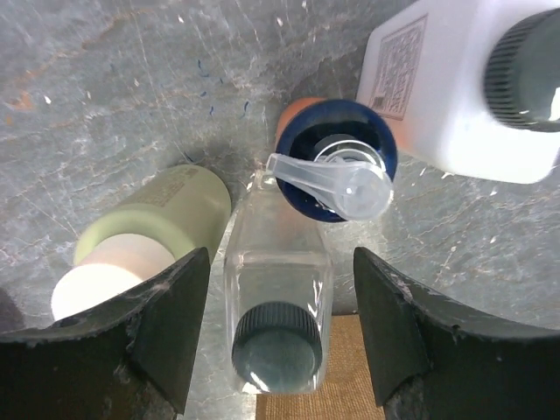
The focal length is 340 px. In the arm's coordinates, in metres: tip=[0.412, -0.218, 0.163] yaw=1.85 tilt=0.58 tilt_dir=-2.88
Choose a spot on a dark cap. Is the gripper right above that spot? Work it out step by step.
Dark cap: at (278, 306)
Where the gripper would land: (279, 253)
Offset right in the picture: about -0.001 m
Offset up in the picture: about -0.011 m
Picture right, in the arm's axes = (cos(yaw), sin(yaw)) = (cos(1.85), sin(1.85)) = (-0.276, 0.961)
Picture up, in the arm's axes = (-sin(yaw), cos(yaw)) = (-0.961, -0.276)
Move = offset right * picture right + offset up * picture up = -0.001 * (-0.276, 0.961) + (-0.011) * (-0.961, -0.276) = (0.011, 0.002) m
New position = tip + move = (0.412, -0.218) + (0.011, 0.002) = (0.423, -0.216) m
Length of the move = sqrt(0.011^2 + 0.002^2) = 0.011 m
Lined up (within 0.02 m)? 0.011 < 0.02, so yes
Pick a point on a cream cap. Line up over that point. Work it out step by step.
Cream cap: at (107, 276)
Where the gripper would land: (279, 253)
Offset right in the picture: about -0.073 m
Offset up in the picture: about -0.006 m
Picture right, in the arm's axes = (cos(yaw), sin(yaw)) = (cos(1.85), sin(1.85)) = (-0.276, 0.961)
Picture up, in the arm's axes = (-sin(yaw), cos(yaw)) = (-0.961, -0.276)
Move = offset right * picture right + offset up * picture up = -0.073 * (-0.276, 0.961) + (-0.006) * (-0.961, -0.276) = (0.026, -0.068) m
New position = tip + move = (0.412, -0.218) + (0.026, -0.068) = (0.438, -0.286) m
Length of the move = sqrt(0.026^2 + (-0.068)^2) = 0.073 m
Lined up already (within 0.02 m)? 0.073 >= 0.02, so no
